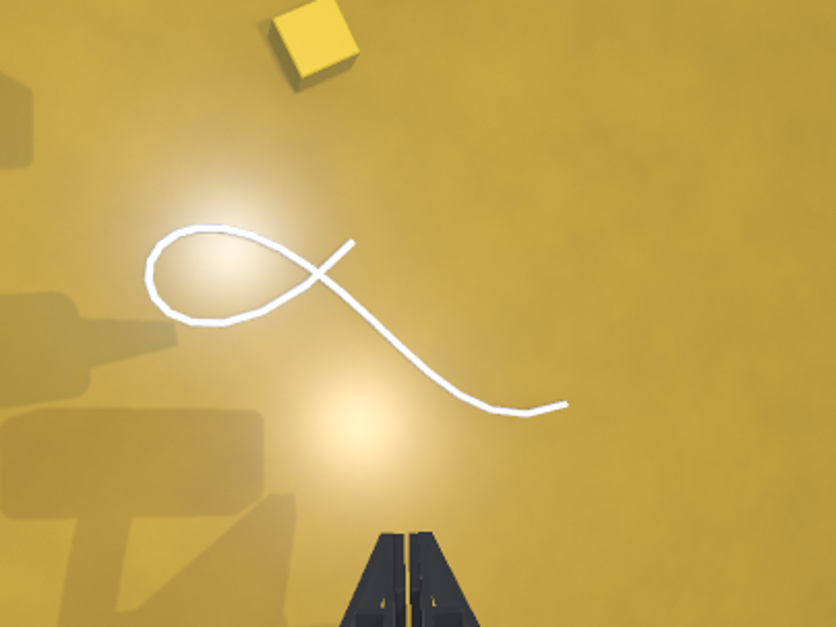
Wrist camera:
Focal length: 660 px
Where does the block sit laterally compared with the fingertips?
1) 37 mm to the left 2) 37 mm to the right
1
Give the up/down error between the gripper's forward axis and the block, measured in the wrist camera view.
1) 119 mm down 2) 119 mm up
2
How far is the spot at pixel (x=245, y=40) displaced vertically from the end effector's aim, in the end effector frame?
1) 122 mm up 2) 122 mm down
1
